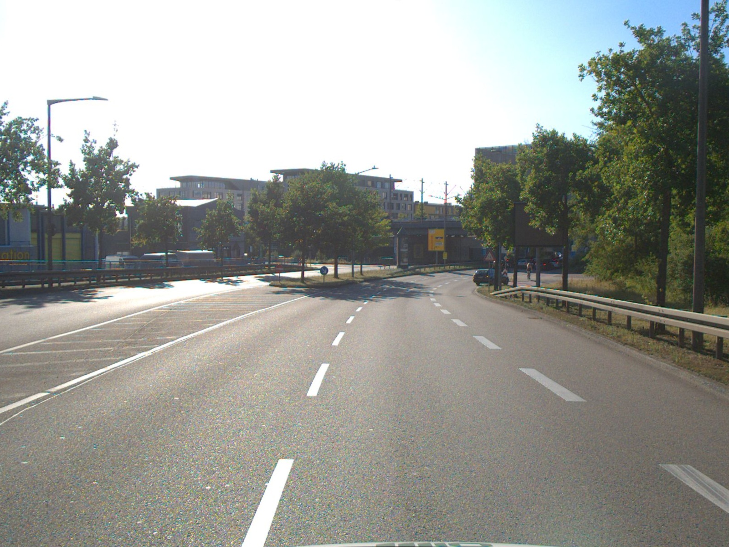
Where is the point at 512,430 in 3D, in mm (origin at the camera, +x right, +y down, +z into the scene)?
(1442, 1450, 7107)

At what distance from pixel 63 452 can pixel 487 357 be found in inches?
336

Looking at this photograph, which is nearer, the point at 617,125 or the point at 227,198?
the point at 617,125

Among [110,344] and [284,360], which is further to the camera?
[110,344]

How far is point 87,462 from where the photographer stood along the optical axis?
237 inches

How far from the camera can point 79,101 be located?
35131 mm

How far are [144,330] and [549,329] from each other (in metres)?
10.5

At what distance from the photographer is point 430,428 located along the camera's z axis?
7174mm

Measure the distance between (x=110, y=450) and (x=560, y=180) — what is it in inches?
910

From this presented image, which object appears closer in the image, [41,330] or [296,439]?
[296,439]

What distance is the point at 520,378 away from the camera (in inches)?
422

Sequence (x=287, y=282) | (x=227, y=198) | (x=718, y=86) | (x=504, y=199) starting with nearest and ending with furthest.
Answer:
(x=718, y=86), (x=504, y=199), (x=287, y=282), (x=227, y=198)

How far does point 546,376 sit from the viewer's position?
10949mm

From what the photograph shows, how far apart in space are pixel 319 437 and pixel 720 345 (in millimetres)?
10232

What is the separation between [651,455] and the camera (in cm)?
621

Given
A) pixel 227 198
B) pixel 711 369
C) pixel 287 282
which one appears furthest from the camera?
pixel 227 198

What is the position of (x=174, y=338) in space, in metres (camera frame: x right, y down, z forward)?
(-4.03, 1.31, 15.84)

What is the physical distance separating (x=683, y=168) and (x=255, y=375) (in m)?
10.9

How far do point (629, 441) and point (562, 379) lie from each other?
4.01 metres

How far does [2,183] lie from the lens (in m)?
29.9

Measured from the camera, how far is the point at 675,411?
27.3 ft

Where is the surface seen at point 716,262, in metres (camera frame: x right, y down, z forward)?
(12.98, -0.39, 26.60)

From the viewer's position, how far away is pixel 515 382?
10.3 meters
